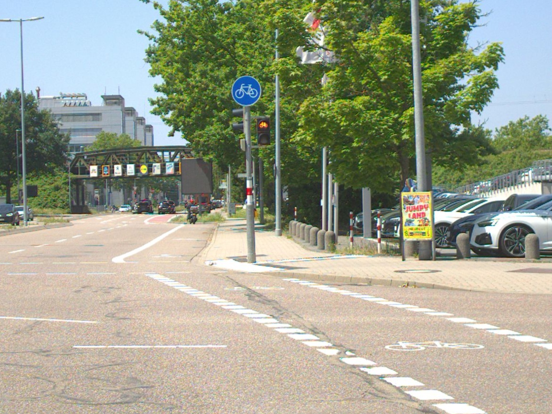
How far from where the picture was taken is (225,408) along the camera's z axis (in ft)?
35.9

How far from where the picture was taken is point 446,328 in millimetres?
16812

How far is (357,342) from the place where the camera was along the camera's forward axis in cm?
1537

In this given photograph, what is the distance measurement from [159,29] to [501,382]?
55.5 m

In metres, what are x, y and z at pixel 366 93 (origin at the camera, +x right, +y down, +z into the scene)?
(2.00, -2.48, 36.01)

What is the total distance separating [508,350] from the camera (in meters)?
14.6

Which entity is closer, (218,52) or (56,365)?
(56,365)

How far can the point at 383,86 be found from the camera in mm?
34217

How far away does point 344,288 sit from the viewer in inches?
941

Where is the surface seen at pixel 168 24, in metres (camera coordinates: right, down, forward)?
(-4.36, -7.36, 66.35)

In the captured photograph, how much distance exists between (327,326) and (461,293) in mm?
6187

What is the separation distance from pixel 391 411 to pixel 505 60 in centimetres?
2274

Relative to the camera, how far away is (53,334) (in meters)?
16.3

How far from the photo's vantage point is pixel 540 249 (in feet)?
94.7

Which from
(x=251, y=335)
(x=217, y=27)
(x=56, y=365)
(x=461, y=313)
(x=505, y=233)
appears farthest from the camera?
(x=217, y=27)

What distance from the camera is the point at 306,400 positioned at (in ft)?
37.3

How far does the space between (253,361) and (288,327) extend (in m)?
3.19

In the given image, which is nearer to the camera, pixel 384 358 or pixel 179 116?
pixel 384 358

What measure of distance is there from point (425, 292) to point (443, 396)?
11495 millimetres

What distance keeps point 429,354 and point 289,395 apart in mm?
3029

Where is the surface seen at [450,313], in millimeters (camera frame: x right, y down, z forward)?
(1994, 1211, 18739)

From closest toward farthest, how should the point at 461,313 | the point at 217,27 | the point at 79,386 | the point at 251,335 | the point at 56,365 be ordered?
the point at 79,386, the point at 56,365, the point at 251,335, the point at 461,313, the point at 217,27

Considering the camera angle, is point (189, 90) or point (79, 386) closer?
point (79, 386)
